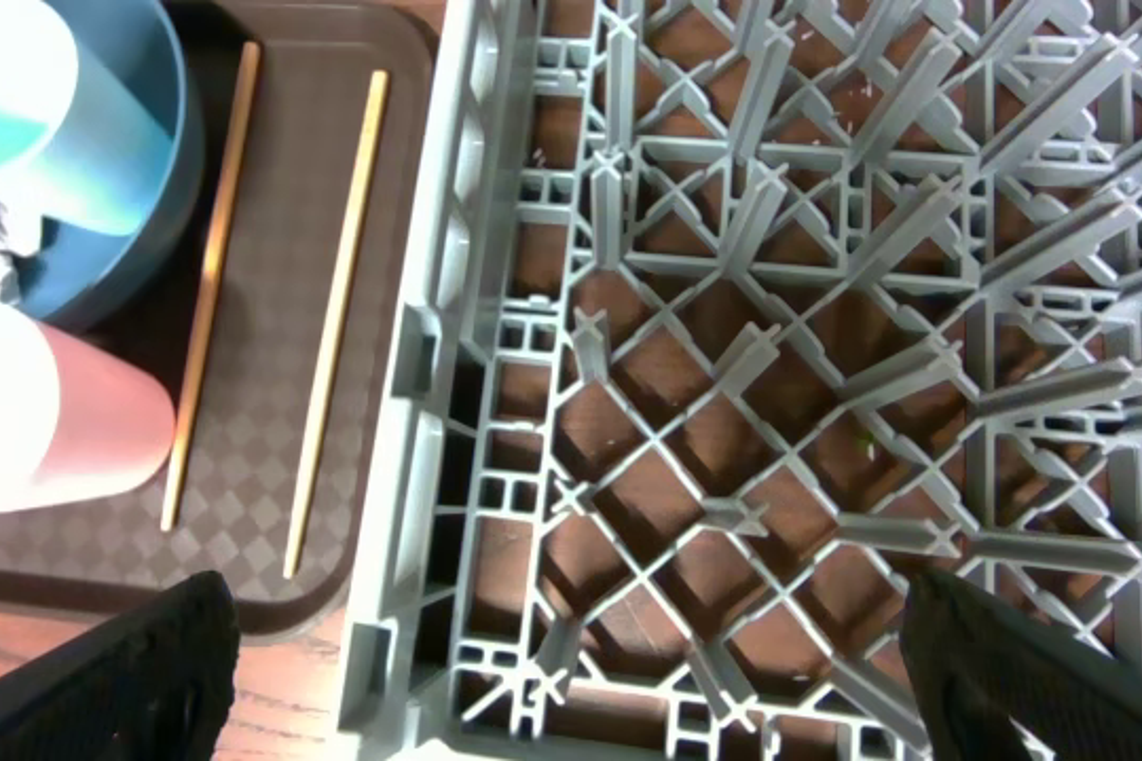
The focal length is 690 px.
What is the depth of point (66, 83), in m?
0.242
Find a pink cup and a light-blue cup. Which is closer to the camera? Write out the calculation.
Pink cup: at (26, 419), depth ≈ 22.7 cm
Light-blue cup: at (17, 123), depth ≈ 28.2 cm
Comparison: 22.7 < 28.2
Closer: pink cup
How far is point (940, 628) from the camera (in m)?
0.087
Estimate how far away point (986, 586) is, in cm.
26.1
